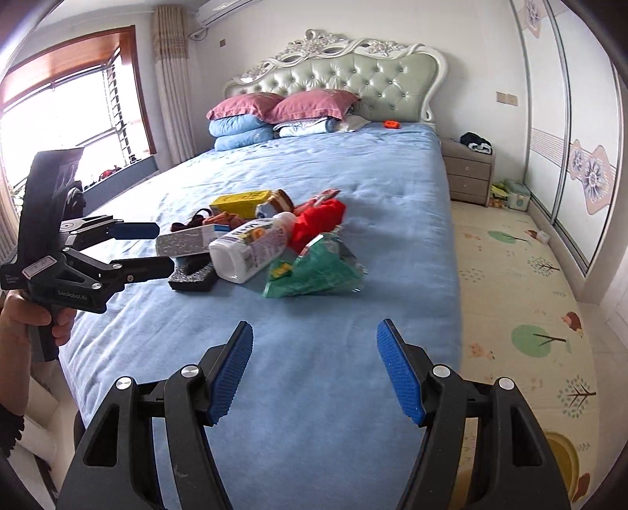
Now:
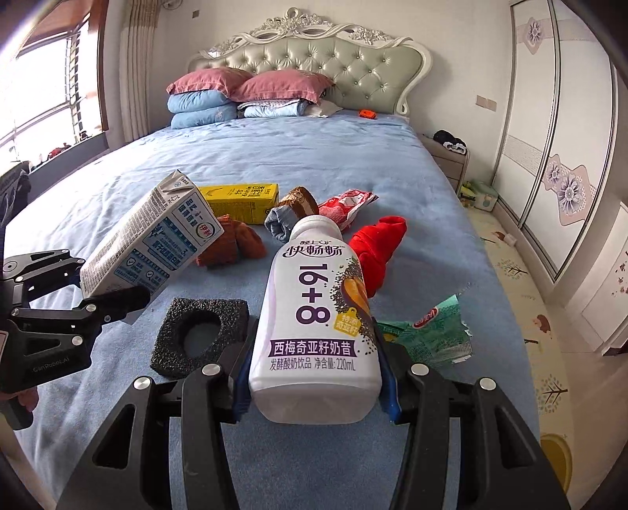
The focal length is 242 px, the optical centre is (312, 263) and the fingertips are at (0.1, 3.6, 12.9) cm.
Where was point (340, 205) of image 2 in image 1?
[313, 201]
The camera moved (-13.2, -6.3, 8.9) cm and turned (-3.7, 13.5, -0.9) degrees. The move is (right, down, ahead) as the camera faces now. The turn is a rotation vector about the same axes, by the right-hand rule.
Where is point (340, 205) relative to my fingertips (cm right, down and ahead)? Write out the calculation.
In image 1: (313, 201)
Lens distortion: small
With the camera's turn undone = (313, 201) rotated by (3.7, -13.5, 0.9) degrees = (256, 182)
Shift in x = 256 - 340 = -84 px
Pixels from centre = 256 - 312 = -56 px
Depth = (focal length * move right - pixels from centre * move ahead) / shift = (242 * (-13.2) - (-56) * 8.9) / (-84) = (-3194.4 - (-498.4)) / (-84) = -2696 / (-84) = 32.1 cm
Right of the camera ~ 3.8 cm
Down from the camera ~ -7.9 cm
From the fingertips = (right, down, depth) - fingertips = (3.8, -7.9, 32.1) - (0.1, 3.6, 12.9) = (3.7, -11.5, 19.2) cm
Would closing now pinch that exact spot? no
